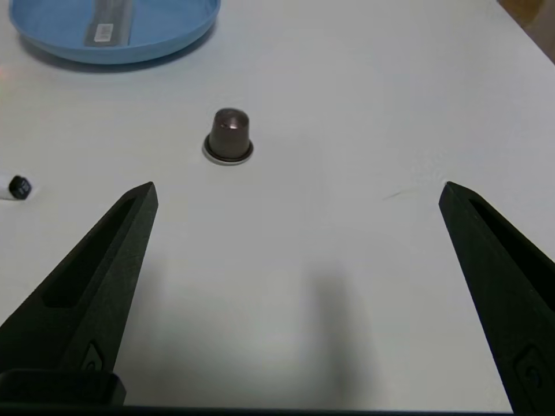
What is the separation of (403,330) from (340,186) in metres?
0.103

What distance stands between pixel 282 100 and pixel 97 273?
264 mm

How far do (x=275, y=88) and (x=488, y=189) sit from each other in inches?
7.37

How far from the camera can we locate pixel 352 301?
0.205 meters

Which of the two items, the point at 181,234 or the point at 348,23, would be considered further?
the point at 348,23

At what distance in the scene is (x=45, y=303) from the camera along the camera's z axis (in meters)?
0.072

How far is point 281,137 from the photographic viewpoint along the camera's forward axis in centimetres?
28.8

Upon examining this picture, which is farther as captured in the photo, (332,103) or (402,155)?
(332,103)

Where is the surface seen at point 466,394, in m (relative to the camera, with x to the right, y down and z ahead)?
(0.089, 0.088, 0.178)

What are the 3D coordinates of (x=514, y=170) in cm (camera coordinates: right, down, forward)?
(17.5, -2.8, 28.2)

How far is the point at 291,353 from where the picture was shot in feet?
0.607

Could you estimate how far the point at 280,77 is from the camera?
13.43 inches

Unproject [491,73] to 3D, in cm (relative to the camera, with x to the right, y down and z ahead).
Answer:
(20.6, -13.0, 36.8)

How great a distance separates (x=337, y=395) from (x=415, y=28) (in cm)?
40.1

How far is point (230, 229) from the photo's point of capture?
0.230 metres

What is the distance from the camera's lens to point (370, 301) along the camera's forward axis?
20.6 centimetres

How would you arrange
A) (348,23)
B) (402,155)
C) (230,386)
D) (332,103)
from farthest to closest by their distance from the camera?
1. (348,23)
2. (332,103)
3. (402,155)
4. (230,386)

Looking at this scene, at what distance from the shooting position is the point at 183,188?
24.9 cm

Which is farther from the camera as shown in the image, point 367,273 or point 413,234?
point 413,234

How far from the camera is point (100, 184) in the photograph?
0.807ft

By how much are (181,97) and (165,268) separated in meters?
0.164

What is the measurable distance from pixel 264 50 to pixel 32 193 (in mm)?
245

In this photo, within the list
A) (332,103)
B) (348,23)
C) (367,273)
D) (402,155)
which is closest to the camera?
(367,273)
